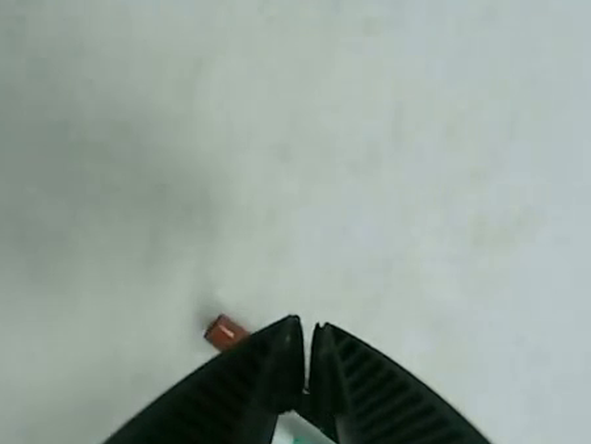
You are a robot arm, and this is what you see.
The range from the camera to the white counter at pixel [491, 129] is 18.9 cm.
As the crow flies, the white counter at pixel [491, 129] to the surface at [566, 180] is 3.1 cm.
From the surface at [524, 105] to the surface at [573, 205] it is 3.7 cm.
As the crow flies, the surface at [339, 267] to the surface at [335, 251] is 0.5 cm.
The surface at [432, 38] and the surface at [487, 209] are 5.7 cm apart.
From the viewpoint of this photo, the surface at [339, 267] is 18.2 cm away.
